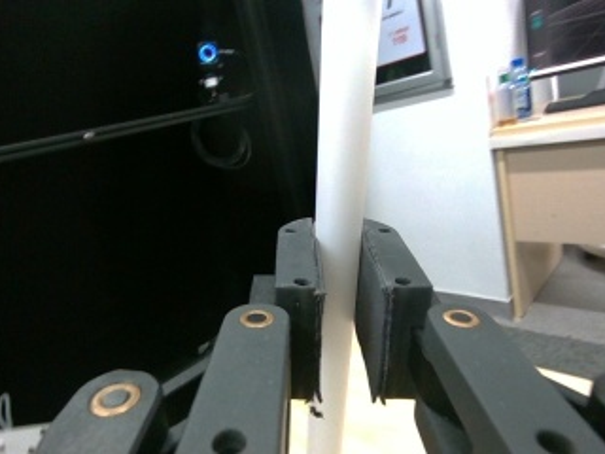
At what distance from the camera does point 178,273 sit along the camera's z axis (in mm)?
1600

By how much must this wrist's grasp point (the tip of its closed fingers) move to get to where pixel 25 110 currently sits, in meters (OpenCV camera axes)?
(-0.844, -0.360, 1.106)

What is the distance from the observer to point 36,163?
1252 mm

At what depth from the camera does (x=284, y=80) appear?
1.601m

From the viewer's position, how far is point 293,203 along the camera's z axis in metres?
1.699

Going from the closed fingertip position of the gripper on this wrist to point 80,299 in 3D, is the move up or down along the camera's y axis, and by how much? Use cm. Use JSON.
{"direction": "down", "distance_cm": 23.9}

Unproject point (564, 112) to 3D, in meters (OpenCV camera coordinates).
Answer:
(0.883, -0.386, 1.386)

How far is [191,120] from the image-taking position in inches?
60.77

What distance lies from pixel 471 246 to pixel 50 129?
5.006 feet

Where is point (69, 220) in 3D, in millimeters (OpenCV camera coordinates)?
(-768, -22, 1332)

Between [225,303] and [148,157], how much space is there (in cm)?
67.7

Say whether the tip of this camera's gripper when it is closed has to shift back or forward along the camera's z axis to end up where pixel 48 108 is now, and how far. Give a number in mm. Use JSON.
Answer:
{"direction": "forward", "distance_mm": 1145}

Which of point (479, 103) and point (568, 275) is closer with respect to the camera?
point (479, 103)

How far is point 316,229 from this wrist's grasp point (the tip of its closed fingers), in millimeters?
10

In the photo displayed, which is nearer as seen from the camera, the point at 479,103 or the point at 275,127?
the point at 479,103

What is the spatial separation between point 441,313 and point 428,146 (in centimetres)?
158.6

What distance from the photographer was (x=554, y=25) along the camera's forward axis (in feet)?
4.818

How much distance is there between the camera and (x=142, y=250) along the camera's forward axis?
4.922 ft

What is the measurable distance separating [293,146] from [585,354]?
123.1cm

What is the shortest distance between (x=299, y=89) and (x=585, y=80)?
116.0cm

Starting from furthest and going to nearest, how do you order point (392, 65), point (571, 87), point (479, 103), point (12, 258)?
point (571, 87), point (392, 65), point (479, 103), point (12, 258)

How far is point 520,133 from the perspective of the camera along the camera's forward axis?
1.317 m

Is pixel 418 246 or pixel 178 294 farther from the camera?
pixel 418 246

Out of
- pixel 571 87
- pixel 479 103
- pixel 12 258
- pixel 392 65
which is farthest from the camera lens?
pixel 571 87

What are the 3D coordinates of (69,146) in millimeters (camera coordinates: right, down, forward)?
(-754, -260, 1308)

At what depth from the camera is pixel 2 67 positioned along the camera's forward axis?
117.7cm

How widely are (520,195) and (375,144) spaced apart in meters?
0.592
